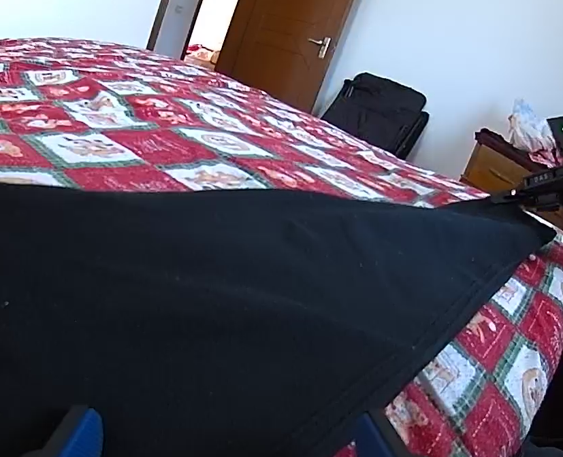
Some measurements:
camera range to the surface at [278, 421] ... 133 mm
the surface at [504, 330] distance from lens ... 307 mm
the surface at [136, 64] z distance from camera ... 977 mm
Distance (the surface at [180, 14], the surface at [144, 98]) ... 4255 mm
the surface at [144, 98] depth value ... 544 mm
